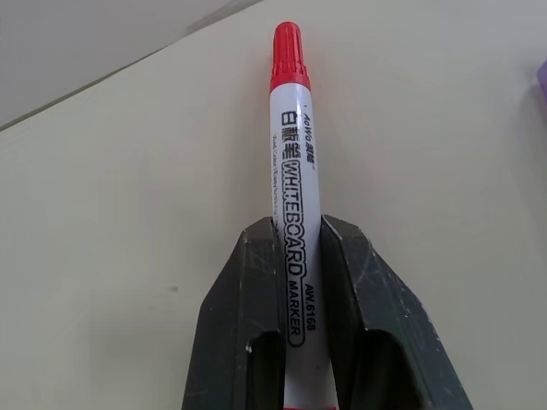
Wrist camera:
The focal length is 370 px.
the red marker near <291, 201> z-depth ... 93mm
which farther the surface at <56, 99> vs the surface at <373, 277> ... the surface at <56, 99>
farther from camera (the surface at <279, 197> vs the surface at <413, 328>) ... the surface at <279, 197>
estimated depth of the surface at <297, 393> ... 75mm
range to the surface at <215, 135> ... 123mm
lens-to-surface at <309, 363> distance ... 77mm
measured distance the surface at <309, 363> to the red marker near <291, 201> ... 39mm
